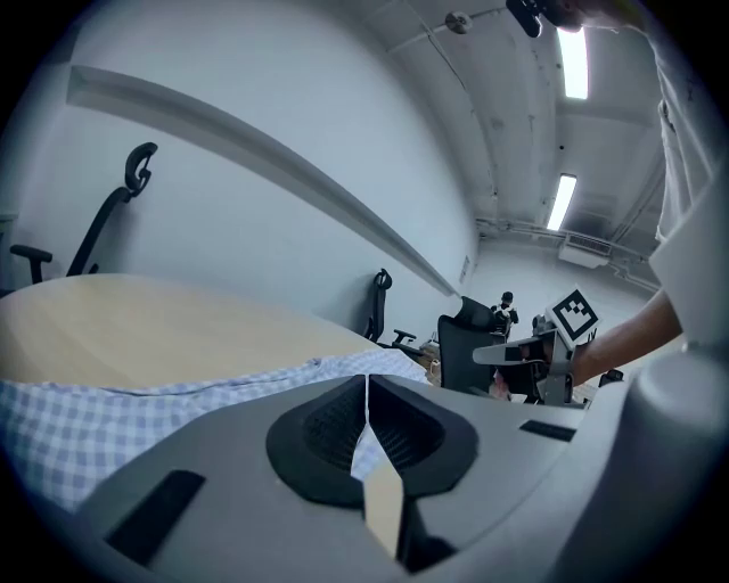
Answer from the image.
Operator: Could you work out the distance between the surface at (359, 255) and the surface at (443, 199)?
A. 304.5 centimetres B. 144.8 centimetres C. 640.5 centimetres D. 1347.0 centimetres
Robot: B
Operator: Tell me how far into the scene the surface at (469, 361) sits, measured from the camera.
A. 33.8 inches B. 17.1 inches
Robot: A
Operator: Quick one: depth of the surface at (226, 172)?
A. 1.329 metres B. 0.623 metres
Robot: B
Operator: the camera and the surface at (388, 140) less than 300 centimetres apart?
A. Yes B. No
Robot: A
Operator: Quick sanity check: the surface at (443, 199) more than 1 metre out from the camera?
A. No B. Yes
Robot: B
